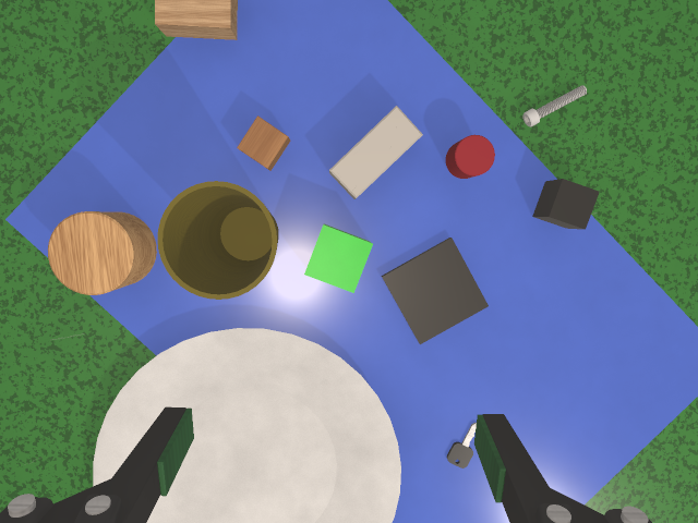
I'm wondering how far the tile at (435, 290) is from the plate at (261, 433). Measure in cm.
18.5 cm
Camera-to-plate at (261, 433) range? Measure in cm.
39.9 cm
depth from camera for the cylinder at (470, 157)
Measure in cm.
35.7 cm
